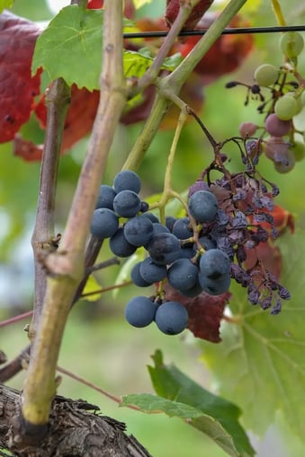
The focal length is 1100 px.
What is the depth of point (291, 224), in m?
0.675
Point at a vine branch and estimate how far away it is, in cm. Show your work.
Position in the image: (49, 189)
Edge pixels: (31, 338), (59, 78)
Span in pixels = √((59 - 31)² + (338 - 78)²) = 262 px
Actual span ≈ 13.1 cm
Distance = focal length × actual span / span in pixels = 1100 × 13.1 / 262 = 55.0 cm
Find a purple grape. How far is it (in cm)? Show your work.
Position in the image: (171, 318)
Edge pixels: (167, 302), (174, 334)
Span in pixels = √((174 - 167)² + (334 - 302)²) = 33 px
Actual span ≈ 1.5 cm
Distance = focal length × actual span / span in pixels = 1100 × 1.5 / 33 = 50.0 cm
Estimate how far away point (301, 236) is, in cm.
65.9
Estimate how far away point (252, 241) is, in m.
0.501
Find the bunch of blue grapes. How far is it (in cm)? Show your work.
Position in the image: (163, 250)
Edge pixels: (114, 178), (193, 296)
Span in pixels = √((193 - 114)² + (296 - 178)²) = 142 px
Actual span ≈ 6.4 cm
Distance = focal length × actual span / span in pixels = 1100 × 6.4 / 142 = 49.6 cm
